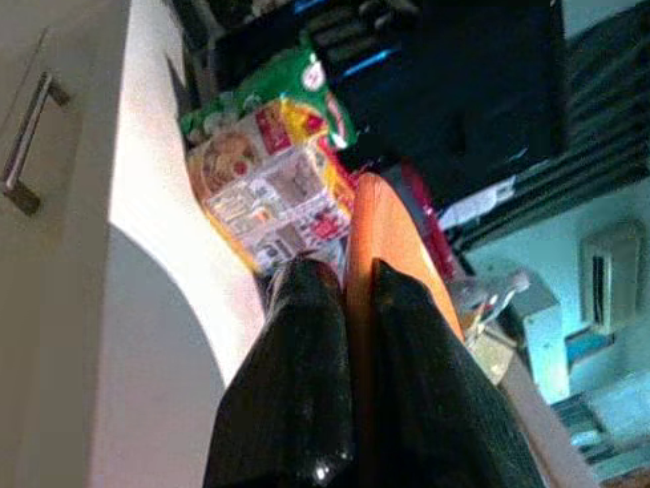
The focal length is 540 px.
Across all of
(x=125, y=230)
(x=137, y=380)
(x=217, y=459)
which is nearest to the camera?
(x=217, y=459)

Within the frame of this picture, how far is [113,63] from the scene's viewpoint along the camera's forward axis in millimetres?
470

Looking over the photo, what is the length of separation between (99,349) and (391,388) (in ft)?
0.665

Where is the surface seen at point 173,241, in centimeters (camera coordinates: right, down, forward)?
(-11.1, -0.2, 38.9)

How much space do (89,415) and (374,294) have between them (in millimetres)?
172

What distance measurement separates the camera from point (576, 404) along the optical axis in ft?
2.477

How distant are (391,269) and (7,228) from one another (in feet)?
1.276

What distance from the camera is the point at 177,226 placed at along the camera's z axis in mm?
410

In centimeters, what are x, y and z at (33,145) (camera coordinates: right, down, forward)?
(-25.5, -8.6, 45.6)

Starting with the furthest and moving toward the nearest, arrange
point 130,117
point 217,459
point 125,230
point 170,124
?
point 170,124
point 130,117
point 125,230
point 217,459

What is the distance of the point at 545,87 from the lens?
2.293 ft

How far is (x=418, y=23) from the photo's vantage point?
2.083 ft

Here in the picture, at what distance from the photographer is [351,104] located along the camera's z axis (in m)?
0.643

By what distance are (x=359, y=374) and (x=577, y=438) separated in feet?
2.514

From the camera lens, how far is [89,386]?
0.221 m

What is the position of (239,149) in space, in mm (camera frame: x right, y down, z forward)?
(-80, -87, 496)

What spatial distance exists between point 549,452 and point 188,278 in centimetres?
50.9

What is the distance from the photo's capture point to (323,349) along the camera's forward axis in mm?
71

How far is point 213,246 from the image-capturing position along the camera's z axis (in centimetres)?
48.0

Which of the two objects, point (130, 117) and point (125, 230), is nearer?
point (125, 230)

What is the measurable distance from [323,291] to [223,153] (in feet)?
1.433

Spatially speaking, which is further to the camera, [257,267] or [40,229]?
[257,267]

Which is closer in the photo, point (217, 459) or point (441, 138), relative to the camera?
point (217, 459)
